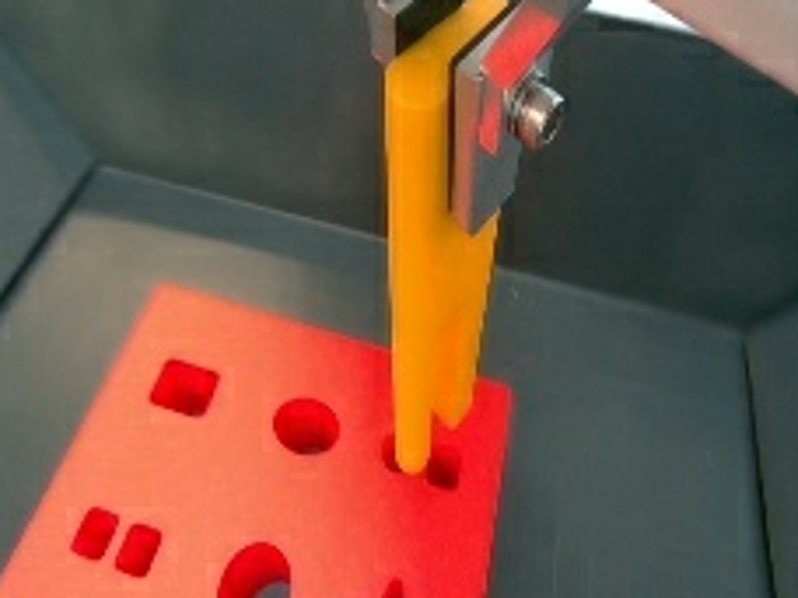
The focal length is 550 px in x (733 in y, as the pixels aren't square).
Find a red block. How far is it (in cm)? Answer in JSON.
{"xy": [225, 536], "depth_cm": 27.4}
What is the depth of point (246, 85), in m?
0.398
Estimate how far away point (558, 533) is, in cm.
32.9
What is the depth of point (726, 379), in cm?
38.2
